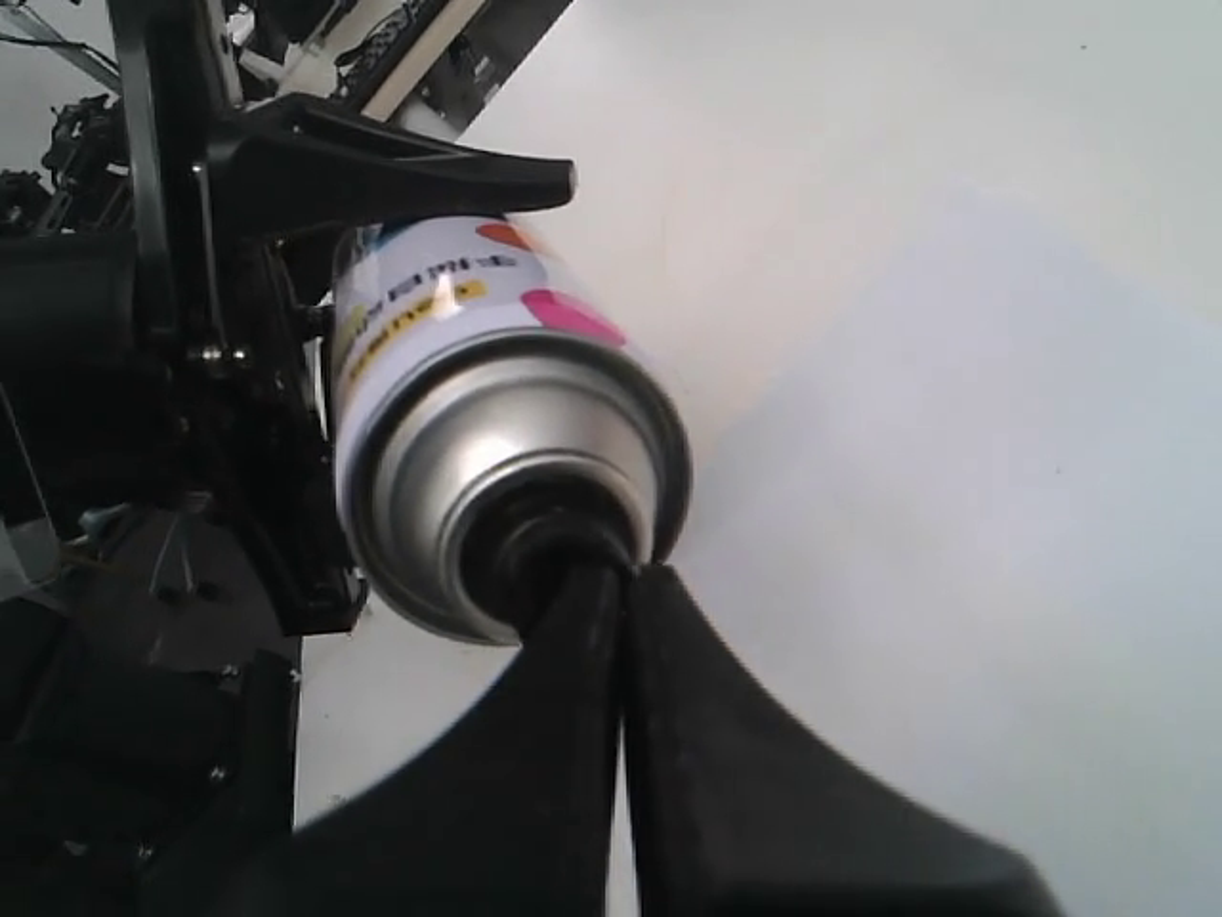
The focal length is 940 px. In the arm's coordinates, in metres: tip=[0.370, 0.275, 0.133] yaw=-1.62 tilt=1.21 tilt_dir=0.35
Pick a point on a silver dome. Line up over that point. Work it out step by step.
Silver dome: at (535, 526)
Going straight down, the gripper lands at: (1108, 901)
Error right in the image ≈ -0.004 m
Error up in the image ≈ 0.020 m
Image right, in the arm's axes = (cos(yaw), sin(yaw)) = (cos(-1.62), sin(-1.62)) = (-0.049, -0.999)
Image up, in the arm's axes = (-sin(yaw), cos(yaw)) = (0.999, -0.049)
Move = error right × image right + error up × image up = -0.004 × (-0.049, -0.999) + 0.020 × (0.999, -0.049) = (0.020, 0.003) m
Target = tip + move = (0.370, 0.275) + (0.020, 0.003) = (0.390, 0.278) m
Length of the move = √(0.020² + 0.003²) = 0.02022 m
Lined up before the move (within 0.02 m)? 0.02022 ≥ 0.02, so no
